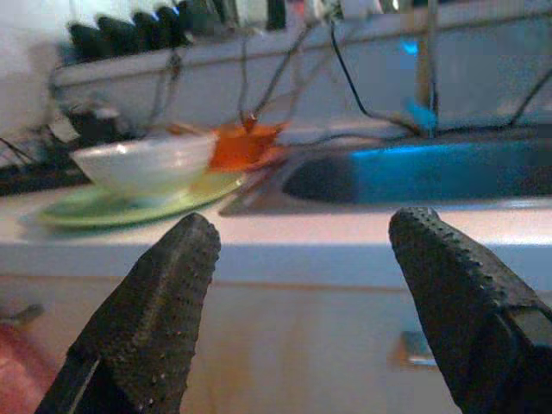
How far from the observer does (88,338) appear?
0.197ft

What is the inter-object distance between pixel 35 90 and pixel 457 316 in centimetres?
105.1

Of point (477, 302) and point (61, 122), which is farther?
point (61, 122)

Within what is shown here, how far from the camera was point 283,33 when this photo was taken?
27.13 inches

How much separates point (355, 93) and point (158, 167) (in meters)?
0.50

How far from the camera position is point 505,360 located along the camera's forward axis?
2.24 inches

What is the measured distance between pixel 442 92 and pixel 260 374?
62.5cm

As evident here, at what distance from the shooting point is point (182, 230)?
9.2 cm

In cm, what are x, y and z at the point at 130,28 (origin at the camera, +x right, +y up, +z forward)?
(-37.0, 44.5, 85.4)

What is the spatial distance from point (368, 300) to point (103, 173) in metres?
0.27

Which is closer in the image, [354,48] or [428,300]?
[428,300]

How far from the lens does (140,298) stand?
0.217ft

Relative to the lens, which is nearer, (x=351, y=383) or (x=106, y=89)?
(x=351, y=383)

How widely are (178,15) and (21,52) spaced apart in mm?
382

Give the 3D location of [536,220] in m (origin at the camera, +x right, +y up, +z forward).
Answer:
(0.192, -0.011, 0.254)

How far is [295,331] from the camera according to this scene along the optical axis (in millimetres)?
282

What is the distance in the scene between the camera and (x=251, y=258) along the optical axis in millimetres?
265

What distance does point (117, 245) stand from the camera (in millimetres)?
298

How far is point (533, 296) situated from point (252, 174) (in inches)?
18.98

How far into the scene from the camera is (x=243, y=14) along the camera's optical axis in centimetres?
79.8

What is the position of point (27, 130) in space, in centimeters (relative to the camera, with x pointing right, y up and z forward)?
(-56.9, 17.0, 77.2)

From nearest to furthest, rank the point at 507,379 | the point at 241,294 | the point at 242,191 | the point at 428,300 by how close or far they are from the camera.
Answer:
the point at 507,379
the point at 428,300
the point at 241,294
the point at 242,191

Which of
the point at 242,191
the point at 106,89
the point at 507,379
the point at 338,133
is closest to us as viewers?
the point at 507,379
